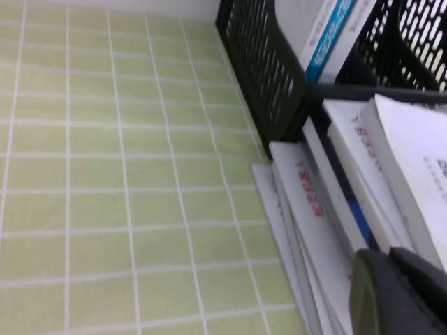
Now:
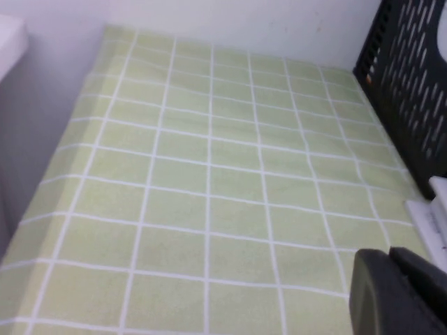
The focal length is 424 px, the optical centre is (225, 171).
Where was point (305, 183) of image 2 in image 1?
[163, 161]
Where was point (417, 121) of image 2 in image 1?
[262, 84]
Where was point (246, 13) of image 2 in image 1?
out of view
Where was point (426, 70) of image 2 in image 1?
[267, 36]
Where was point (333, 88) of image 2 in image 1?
[195, 47]
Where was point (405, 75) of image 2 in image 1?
[253, 36]
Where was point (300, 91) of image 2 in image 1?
[162, 54]
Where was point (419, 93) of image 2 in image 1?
[263, 58]
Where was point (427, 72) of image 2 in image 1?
[268, 39]
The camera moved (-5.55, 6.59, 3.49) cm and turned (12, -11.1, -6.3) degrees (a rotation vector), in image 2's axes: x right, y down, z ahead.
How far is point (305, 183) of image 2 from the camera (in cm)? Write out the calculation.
In image 1: (163, 161)
Lens distortion: small
Without the rotation = (163, 161) rotated by (-12, 11.1, 6.3) degrees = (242, 248)
Parallax in y = 248 − 183 = 65 px
Pixels from centre = 248 − 171 = 77 px
Depth = (focal length × move down − pixels from centre × move ahead) ÷ parallax = (424 × 6.59 − 77 × 3.49) ÷ 65 = (2794.16 − 268.73) ÷ 65 = 2525.43 ÷ 65 = 38.9 cm
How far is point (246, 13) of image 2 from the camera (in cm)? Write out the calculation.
In image 1: out of view, so can't triangulate
Depth ≈ 56.5 cm
